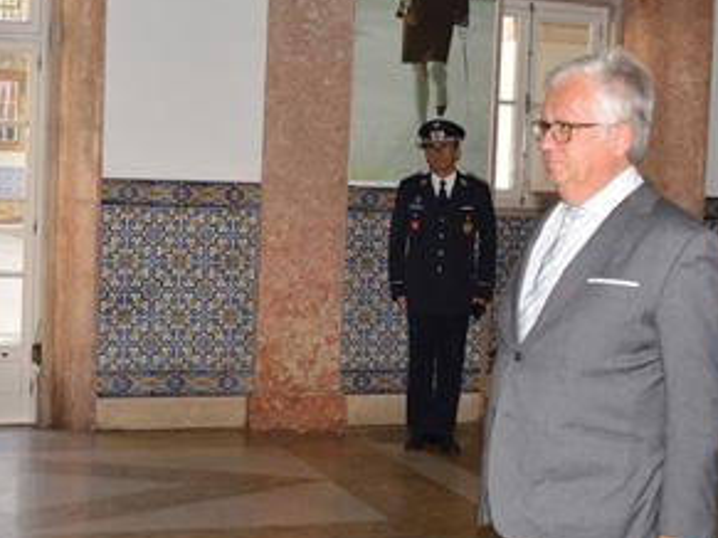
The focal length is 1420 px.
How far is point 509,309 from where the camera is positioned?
3.05 metres

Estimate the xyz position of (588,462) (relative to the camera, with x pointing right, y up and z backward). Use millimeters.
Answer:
(439, -373, -2778)

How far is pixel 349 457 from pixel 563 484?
4.64 metres

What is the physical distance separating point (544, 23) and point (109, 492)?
456 cm

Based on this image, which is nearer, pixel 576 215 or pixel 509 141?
pixel 576 215

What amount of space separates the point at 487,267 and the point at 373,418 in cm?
121

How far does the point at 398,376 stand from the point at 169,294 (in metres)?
1.47

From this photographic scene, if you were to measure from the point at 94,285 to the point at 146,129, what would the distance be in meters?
0.90

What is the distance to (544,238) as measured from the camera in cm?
306

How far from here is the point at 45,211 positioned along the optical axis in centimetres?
808

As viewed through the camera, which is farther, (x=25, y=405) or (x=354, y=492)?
(x=25, y=405)

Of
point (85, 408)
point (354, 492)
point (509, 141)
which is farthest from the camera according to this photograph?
point (509, 141)

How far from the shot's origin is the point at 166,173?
7787mm

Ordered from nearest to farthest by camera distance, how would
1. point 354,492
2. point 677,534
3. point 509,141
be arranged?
point 677,534 → point 354,492 → point 509,141

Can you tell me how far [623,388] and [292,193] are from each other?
5.34 m

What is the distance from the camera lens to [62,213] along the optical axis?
7.98m

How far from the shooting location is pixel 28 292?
26.5 ft

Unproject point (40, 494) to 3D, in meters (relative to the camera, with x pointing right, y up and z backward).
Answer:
(-1.42, -1.01, -6.27)

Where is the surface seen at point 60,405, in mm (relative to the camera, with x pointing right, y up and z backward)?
(-1685, -773, -7943)

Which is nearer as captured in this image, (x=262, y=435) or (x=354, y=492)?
(x=354, y=492)

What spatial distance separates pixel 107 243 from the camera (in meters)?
7.69

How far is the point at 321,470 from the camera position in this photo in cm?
705

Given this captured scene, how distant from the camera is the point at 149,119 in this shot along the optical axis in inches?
304
